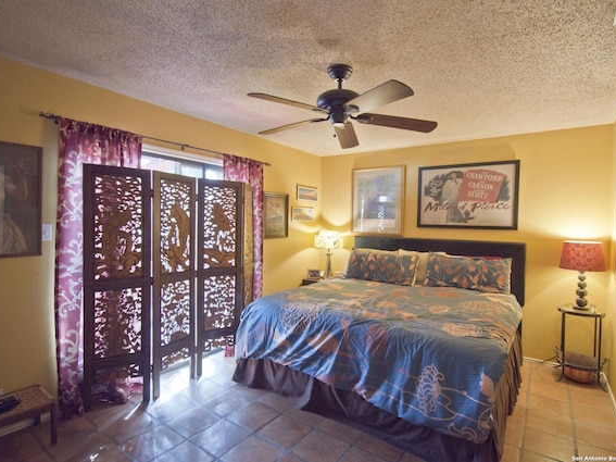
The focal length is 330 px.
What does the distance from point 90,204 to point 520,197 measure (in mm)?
4180

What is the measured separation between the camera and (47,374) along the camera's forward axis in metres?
2.47

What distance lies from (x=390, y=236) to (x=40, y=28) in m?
3.94

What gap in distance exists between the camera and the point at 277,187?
437 cm

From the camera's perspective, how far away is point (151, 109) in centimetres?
303

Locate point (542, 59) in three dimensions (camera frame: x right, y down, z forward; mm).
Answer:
(1489, -1086, 2017)

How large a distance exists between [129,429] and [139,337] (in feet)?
2.20

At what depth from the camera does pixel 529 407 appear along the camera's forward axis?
258 cm

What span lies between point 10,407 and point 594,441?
3793 mm

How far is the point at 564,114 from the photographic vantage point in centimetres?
297

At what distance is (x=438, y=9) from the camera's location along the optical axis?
158 cm

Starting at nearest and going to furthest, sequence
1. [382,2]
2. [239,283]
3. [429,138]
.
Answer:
[382,2] → [239,283] → [429,138]

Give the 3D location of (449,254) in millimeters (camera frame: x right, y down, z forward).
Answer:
(1736, 294, 3936)

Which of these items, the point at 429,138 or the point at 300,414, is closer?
the point at 300,414

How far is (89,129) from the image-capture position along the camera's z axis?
2.57 meters

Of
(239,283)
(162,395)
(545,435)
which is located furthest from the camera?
(239,283)

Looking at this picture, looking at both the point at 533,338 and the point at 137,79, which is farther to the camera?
the point at 533,338

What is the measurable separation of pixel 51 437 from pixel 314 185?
3946 mm

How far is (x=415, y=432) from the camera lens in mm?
2002

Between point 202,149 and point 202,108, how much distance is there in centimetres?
47

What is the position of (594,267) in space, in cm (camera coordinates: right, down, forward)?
(261, 34, 288)

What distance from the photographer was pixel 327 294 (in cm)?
306

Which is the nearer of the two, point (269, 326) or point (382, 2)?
point (382, 2)
